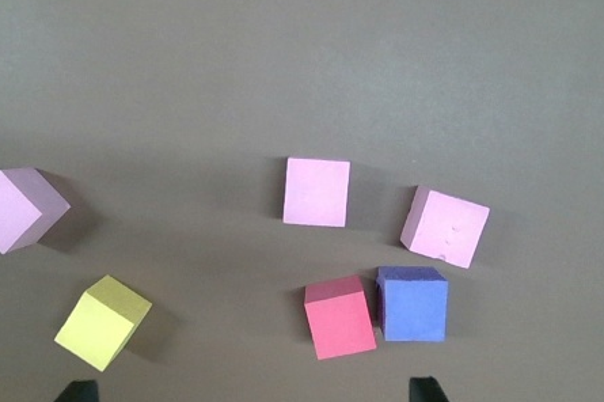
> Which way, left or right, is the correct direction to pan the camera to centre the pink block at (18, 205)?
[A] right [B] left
[B] left
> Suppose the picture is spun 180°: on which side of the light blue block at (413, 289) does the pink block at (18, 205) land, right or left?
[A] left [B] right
[B] right
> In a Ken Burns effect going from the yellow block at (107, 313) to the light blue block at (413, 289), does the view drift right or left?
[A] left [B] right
[B] right
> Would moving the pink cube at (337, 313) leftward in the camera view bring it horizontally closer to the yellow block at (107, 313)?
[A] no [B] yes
[B] yes
